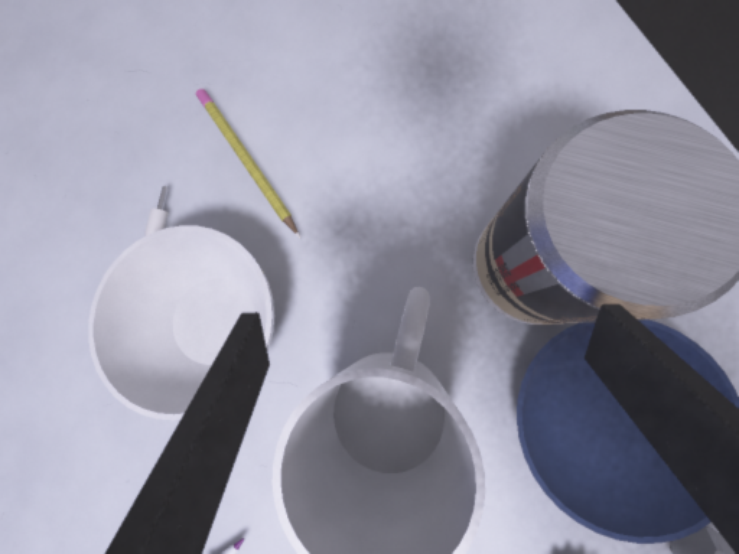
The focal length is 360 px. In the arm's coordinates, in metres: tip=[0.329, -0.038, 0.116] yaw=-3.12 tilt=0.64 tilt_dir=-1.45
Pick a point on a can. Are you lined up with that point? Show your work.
Can: at (617, 224)
Where the gripper would land, going straight down: (422, 335)
Offset right in the picture: about 0.064 m
Offset up in the picture: about 0.036 m
Picture right, in the arm's axes = (cos(yaw), sin(yaw)) = (cos(-3.12), sin(-3.12)) = (-1.000, -0.022)
Picture up, in the arm's axes = (-sin(yaw), cos(yaw)) = (0.022, -1.000)
Move = offset right * picture right + offset up * picture up = 0.064 * (-1.000, -0.022) + 0.036 * (0.022, -1.000) = (-0.063, -0.037) m
Target = tip + move = (0.329, -0.038) + (-0.063, -0.037) = (0.266, -0.075) m
Length of the move = sqrt((-0.063)^2 + (-0.037)^2) = 0.073 m
Lined up (within 0.02 m)? 0.073 >= 0.02, so no
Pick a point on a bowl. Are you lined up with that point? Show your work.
Bowl: at (605, 443)
Where the gripper would land, going straight down: (422, 335)
Offset right in the picture: about 0.105 m
Offset up in the picture: about -0.063 m
Picture right, in the arm's axes = (cos(yaw), sin(yaw)) = (cos(-3.12), sin(-3.12)) = (-1.000, -0.022)
Picture up, in the arm's axes = (-sin(yaw), cos(yaw)) = (0.022, -1.000)
Move = offset right * picture right + offset up * picture up = 0.105 * (-1.000, -0.022) + (-0.063) * (0.022, -1.000) = (-0.106, 0.061) m
Target = tip + move = (0.329, -0.038) + (-0.106, 0.061) = (0.223, 0.023) m
Length of the move = sqrt((-0.106)^2 + 0.061^2) = 0.122 m
Lined up (within 0.02 m)? 0.122 >= 0.02, so no
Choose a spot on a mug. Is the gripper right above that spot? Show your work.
Mug: at (380, 459)
Where the gripper would land, going straight down: (422, 335)
Offset right in the picture: about -0.024 m
Offset up in the picture: about -0.074 m
Picture right, in the arm's axes = (cos(yaw), sin(yaw)) = (cos(-3.12), sin(-3.12)) = (-1.000, -0.022)
Picture up, in the arm's axes = (-sin(yaw), cos(yaw)) = (0.022, -1.000)
Move = offset right * picture right + offset up * picture up = -0.024 * (-1.000, -0.022) + (-0.074) * (0.022, -1.000) = (0.022, 0.075) m
Target = tip + move = (0.329, -0.038) + (0.022, 0.075) = (0.351, 0.037) m
Length of the move = sqrt(0.022^2 + 0.075^2) = 0.078 m
Lined up (within 0.02 m)? 0.078 >= 0.02, so no
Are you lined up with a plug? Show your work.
Plug: at (158, 215)
Where the gripper would land, going straight down: (422, 335)
Offset right in the picture: about -0.171 m
Offset up in the picture: about 0.083 m
Picture right, in the arm's axes = (cos(yaw), sin(yaw)) = (cos(-3.12), sin(-3.12)) = (-1.000, -0.022)
Picture up, in the arm's axes = (-sin(yaw), cos(yaw)) = (0.022, -1.000)
Move = offset right * picture right + offset up * picture up = -0.171 * (-1.000, -0.022) + 0.083 * (0.022, -1.000) = (0.173, -0.079) m
Target = tip + move = (0.329, -0.038) + (0.173, -0.079) = (0.502, -0.117) m
Length of the move = sqrt(0.173^2 + (-0.079)^2) = 0.190 m
Lined up (within 0.02 m)? 0.190 >= 0.02, so no
